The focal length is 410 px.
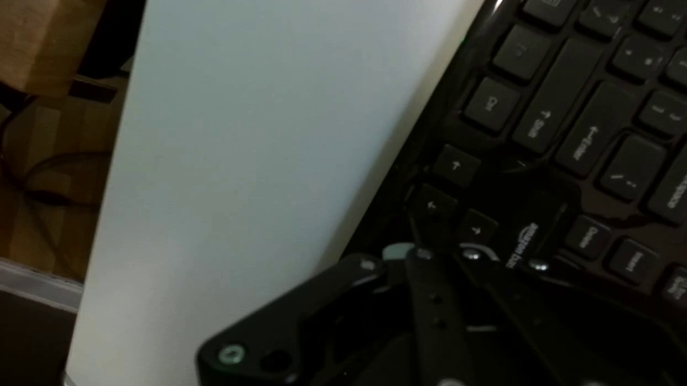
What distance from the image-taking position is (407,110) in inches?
7.40

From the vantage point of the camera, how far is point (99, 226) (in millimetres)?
212

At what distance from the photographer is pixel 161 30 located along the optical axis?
20.3cm

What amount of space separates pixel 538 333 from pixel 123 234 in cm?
19.8

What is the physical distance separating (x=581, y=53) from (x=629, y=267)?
0.09m

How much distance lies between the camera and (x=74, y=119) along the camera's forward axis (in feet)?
3.50

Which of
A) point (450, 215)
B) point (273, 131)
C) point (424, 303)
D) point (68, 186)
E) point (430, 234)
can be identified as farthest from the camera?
point (68, 186)

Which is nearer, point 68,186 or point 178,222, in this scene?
point 178,222

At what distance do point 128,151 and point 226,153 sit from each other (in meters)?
0.05

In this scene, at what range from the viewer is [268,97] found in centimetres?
19.6

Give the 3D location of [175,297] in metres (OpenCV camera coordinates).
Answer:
(-0.085, 0.053, 0.206)

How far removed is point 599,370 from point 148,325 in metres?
0.20

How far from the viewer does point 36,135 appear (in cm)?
108.1

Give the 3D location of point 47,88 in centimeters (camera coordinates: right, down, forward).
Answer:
(-16.5, -5.9, 22.9)

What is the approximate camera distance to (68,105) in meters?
1.07

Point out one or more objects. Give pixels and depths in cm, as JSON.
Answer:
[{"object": "arrow keys", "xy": [457, 165], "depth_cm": 17.0}]

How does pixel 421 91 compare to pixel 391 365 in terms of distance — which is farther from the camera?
pixel 421 91

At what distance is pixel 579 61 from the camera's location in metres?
0.16
